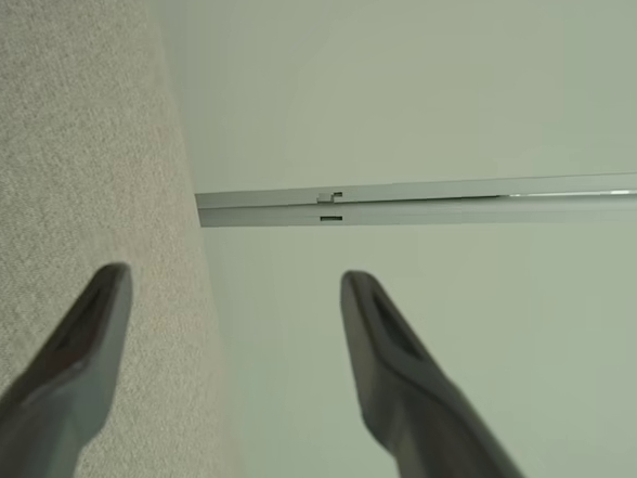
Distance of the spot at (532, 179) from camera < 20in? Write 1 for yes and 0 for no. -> 0
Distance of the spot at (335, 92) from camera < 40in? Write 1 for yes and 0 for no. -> 1
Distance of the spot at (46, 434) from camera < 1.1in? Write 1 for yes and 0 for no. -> 0
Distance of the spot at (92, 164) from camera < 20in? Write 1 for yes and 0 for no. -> 1
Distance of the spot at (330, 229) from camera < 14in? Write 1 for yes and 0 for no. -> 0
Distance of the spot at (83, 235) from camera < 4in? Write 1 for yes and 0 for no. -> 0
